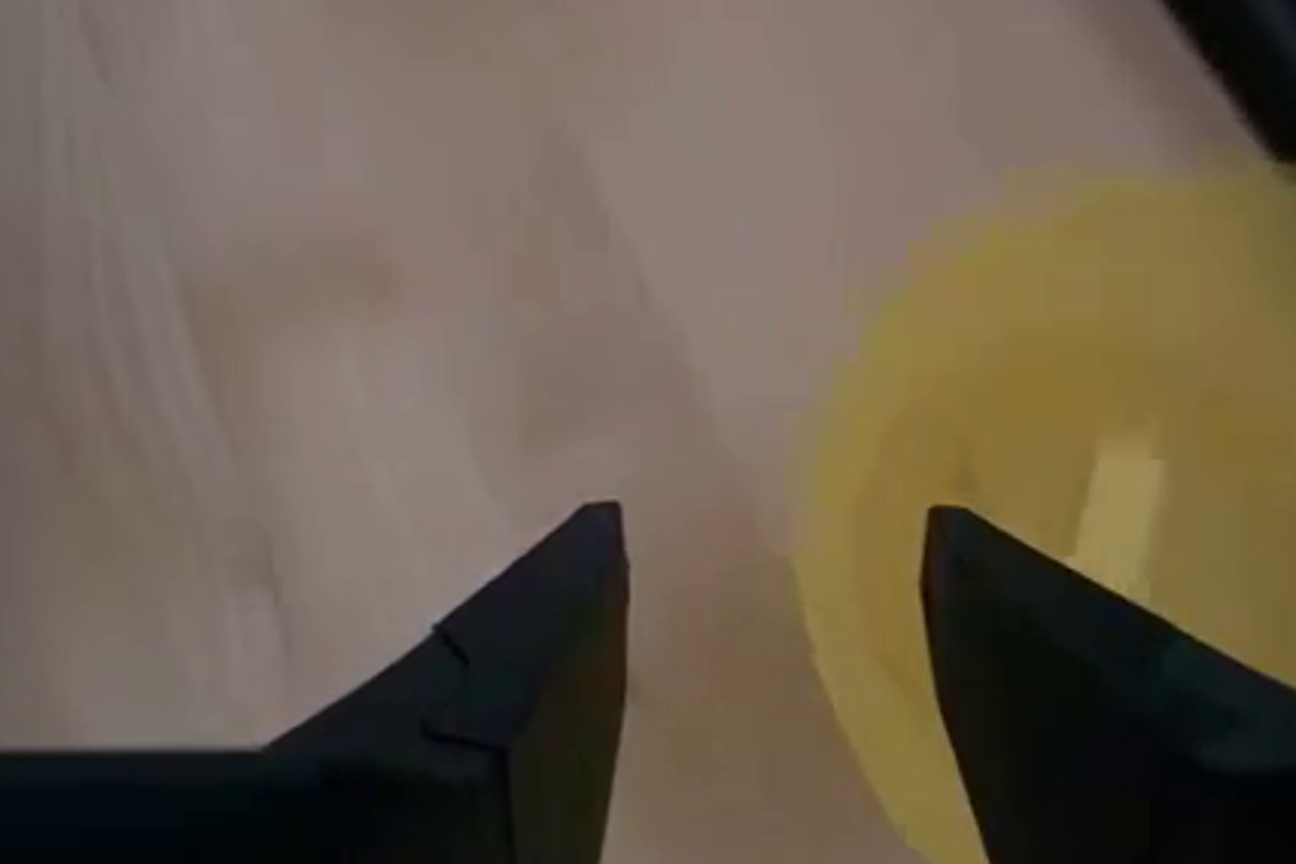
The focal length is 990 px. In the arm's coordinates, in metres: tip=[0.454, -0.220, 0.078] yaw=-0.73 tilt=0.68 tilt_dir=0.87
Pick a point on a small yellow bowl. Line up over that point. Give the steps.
Small yellow bowl: pixel (1151, 527)
Going straight down, the gripper lands at: (738, 608)
Gap right in the image: about 0.076 m
Gap up in the image: about 0.014 m
Image right, in the arm's axes = (cos(yaw), sin(yaw)) = (cos(-0.73), sin(-0.73)) = (0.745, -0.667)
Image up, in the arm's axes = (-sin(yaw), cos(yaw)) = (0.667, 0.745)
Move = gap right * image right + gap up * image up = 0.076 * (0.745, -0.667) + 0.014 * (0.667, 0.745) = (0.066, -0.040) m
New position = tip + move = (0.454, -0.220) + (0.066, -0.040) = (0.520, -0.260) m
Length of the move = sqrt(0.066^2 + (-0.040)^2) = 0.077 m
Already lined up (within 0.02 m)? 0.077 >= 0.02, so no
